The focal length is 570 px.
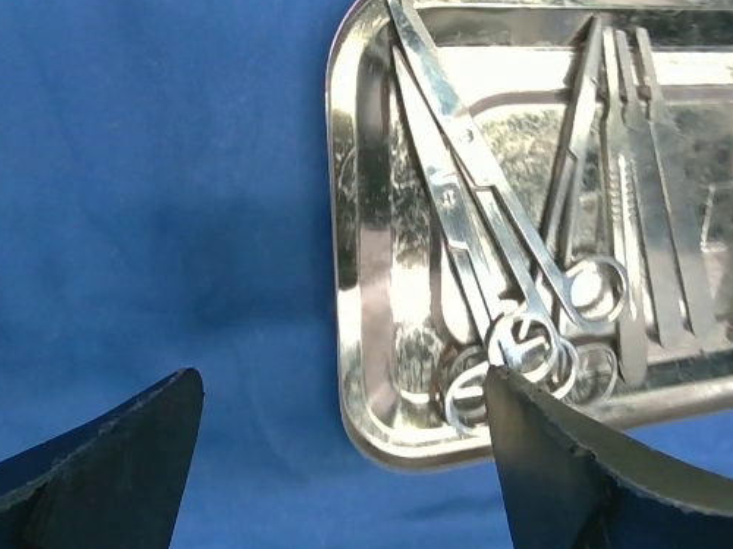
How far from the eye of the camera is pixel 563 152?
0.626ft

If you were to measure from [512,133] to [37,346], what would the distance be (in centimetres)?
15.9

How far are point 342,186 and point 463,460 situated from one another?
0.113 metres

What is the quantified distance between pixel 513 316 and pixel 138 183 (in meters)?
0.130

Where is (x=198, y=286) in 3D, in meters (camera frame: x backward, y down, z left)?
(-0.173, 0.004, 0.051)

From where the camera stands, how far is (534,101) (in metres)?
0.183

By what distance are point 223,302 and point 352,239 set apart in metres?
0.044

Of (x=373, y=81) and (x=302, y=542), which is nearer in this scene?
(x=373, y=81)

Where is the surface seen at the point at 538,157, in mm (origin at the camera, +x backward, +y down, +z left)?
(-189, -39, -57)

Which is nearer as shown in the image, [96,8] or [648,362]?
[96,8]

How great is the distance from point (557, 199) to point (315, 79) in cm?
9.0

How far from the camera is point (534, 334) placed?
0.207 m

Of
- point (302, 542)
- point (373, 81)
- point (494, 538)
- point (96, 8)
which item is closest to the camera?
point (96, 8)

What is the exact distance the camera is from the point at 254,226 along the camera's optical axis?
172mm

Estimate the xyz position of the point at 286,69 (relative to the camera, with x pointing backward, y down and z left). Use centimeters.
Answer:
(-16.2, -5.8, 2.3)

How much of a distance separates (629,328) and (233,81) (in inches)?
6.59

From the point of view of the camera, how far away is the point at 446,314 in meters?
0.197

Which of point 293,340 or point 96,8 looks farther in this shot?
point 293,340

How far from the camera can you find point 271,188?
0.558 ft

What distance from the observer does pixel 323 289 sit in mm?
183

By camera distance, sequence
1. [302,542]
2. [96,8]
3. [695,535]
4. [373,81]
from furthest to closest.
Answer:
1. [302,542]
2. [373,81]
3. [96,8]
4. [695,535]

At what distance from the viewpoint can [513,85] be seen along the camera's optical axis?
0.180 metres

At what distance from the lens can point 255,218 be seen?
0.563 feet
